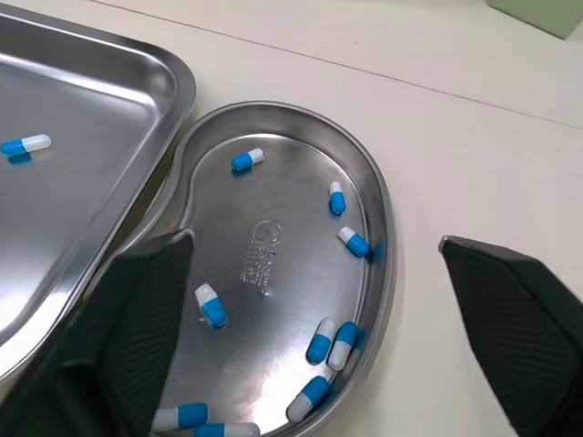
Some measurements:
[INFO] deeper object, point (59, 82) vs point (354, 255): point (59, 82)
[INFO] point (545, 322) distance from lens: 6.1 centimetres
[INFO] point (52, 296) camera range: 13.2 centimetres
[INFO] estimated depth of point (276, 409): 14.1 centimetres
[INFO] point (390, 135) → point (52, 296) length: 21.7 centimetres
